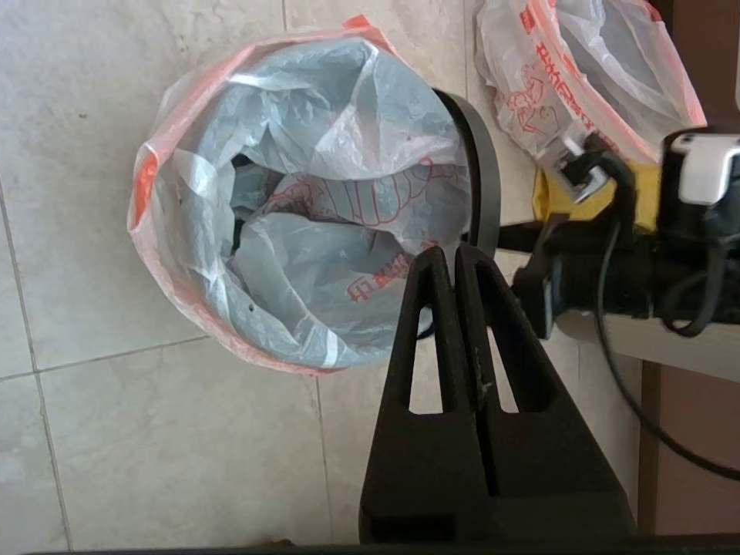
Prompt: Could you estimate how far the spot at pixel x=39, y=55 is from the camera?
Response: 51.3 cm

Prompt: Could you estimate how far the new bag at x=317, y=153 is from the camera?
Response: 39.1 cm

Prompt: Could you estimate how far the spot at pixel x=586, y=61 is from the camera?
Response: 70.2 cm

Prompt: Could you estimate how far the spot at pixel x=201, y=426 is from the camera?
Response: 62.5 cm

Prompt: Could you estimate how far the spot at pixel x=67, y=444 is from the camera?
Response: 55.3 cm

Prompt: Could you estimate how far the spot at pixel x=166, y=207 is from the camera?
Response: 32.7 cm

